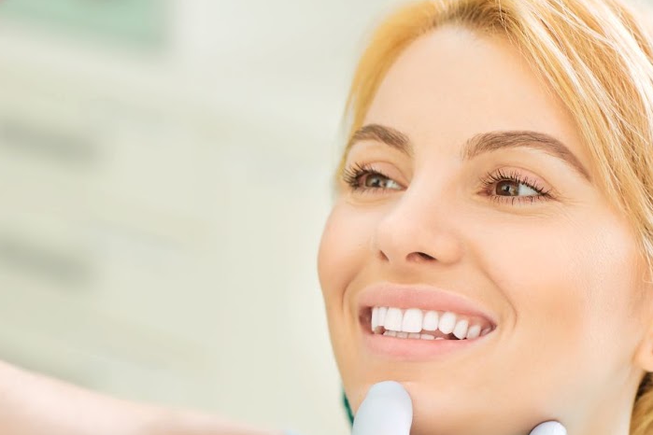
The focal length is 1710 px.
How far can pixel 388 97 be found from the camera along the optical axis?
4.88 ft

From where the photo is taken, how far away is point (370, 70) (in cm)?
159

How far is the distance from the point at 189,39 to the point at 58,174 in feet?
1.19

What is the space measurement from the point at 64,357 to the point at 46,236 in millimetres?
250

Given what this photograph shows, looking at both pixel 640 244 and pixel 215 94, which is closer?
pixel 640 244

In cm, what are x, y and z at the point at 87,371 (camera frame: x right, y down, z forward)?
(-47, 31, 336)

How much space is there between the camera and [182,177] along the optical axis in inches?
123

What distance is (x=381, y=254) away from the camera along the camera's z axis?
142cm

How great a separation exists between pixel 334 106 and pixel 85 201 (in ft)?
1.85

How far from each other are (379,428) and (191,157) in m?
1.85

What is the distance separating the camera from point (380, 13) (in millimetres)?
1649

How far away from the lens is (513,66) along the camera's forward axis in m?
1.44

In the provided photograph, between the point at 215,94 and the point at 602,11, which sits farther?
the point at 215,94

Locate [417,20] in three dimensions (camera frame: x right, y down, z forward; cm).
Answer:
(8, -18, 155)

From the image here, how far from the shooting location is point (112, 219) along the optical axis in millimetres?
3235

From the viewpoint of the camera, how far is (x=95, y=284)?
330 centimetres

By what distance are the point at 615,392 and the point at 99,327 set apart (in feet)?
6.46

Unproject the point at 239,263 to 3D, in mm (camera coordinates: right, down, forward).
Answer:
(-156, 83, 3074)

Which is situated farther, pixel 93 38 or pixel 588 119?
pixel 93 38

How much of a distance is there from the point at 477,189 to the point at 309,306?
1587mm

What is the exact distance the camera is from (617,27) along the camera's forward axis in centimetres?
148
